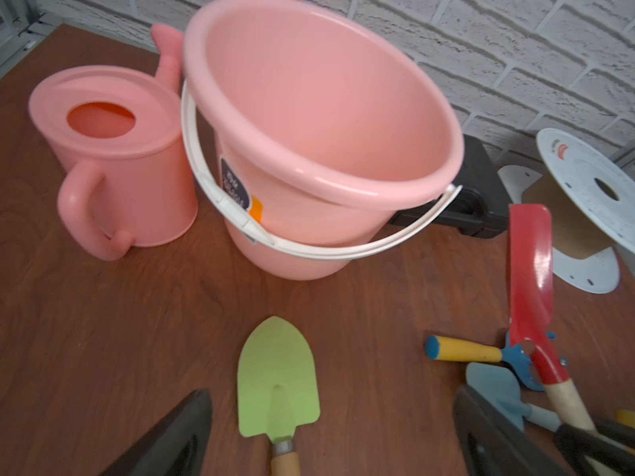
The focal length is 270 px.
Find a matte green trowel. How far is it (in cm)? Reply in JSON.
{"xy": [276, 371], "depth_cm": 25.4}
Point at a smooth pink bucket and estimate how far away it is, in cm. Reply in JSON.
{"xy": [329, 223], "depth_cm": 18.7}
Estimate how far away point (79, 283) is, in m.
0.241
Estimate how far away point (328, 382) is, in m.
0.270
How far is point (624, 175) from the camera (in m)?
0.553
